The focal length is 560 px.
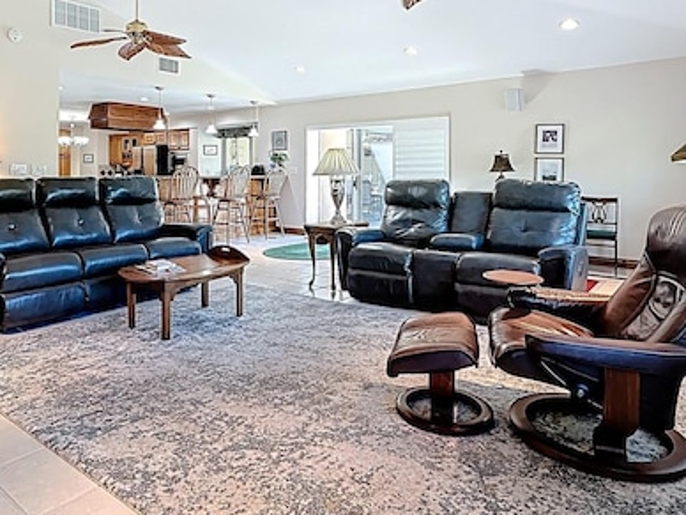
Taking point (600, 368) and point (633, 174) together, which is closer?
point (600, 368)

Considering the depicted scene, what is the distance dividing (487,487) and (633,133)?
18.9 ft

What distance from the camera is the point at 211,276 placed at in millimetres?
4092

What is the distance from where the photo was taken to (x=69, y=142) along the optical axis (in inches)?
482

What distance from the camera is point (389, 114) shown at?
8518mm

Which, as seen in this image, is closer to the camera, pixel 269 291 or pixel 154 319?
pixel 154 319

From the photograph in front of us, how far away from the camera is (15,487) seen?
6.83 feet

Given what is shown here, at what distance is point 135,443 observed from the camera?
244 cm

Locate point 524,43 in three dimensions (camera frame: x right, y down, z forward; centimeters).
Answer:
(201, -241, 633)

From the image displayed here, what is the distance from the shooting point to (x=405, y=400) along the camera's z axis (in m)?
2.94

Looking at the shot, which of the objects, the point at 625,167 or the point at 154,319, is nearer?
the point at 154,319

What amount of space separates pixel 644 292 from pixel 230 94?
7314mm

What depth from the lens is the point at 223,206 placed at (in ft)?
30.2

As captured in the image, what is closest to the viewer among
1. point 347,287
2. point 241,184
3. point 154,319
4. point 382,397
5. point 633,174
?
point 382,397

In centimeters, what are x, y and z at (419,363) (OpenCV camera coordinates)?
(32, 44, 253)

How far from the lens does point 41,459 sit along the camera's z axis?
2288 mm

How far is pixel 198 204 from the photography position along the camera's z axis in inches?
360

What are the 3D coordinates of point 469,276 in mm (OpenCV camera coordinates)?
(960, 130, 4556)

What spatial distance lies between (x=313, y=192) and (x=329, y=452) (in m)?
7.45

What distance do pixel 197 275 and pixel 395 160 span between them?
5350 mm

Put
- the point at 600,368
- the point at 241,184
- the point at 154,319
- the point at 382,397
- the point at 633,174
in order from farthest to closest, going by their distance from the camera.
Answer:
the point at 241,184, the point at 633,174, the point at 154,319, the point at 382,397, the point at 600,368

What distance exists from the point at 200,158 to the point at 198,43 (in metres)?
4.32

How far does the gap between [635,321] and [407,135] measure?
6.17 meters
